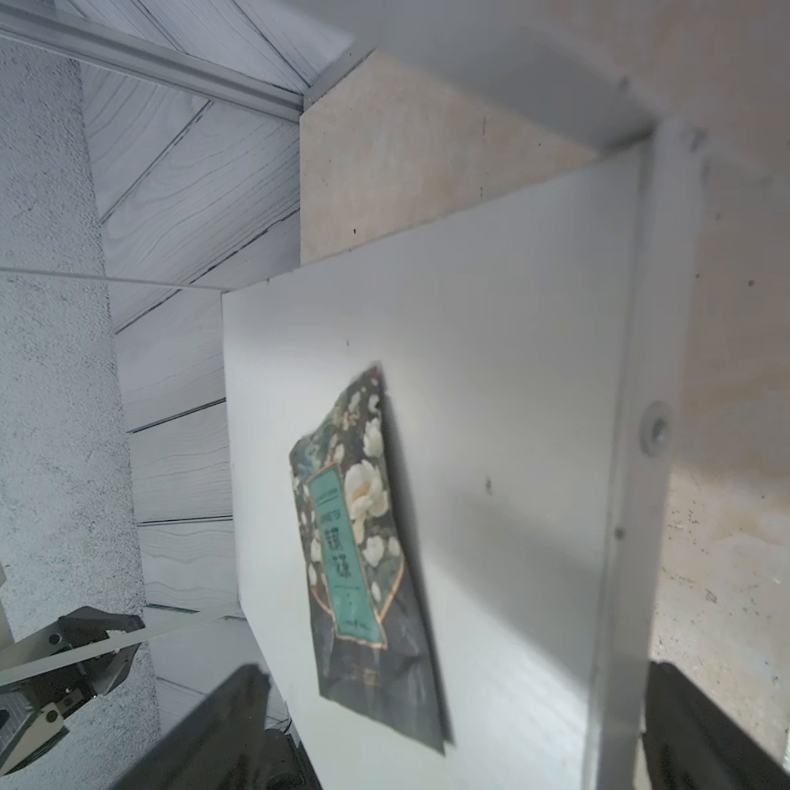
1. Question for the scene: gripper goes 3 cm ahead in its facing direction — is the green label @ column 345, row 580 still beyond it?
yes
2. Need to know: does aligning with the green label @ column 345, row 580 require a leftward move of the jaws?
yes
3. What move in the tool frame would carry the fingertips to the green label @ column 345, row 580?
left by 3.7 cm, down by 2.0 cm, forward by 4.4 cm
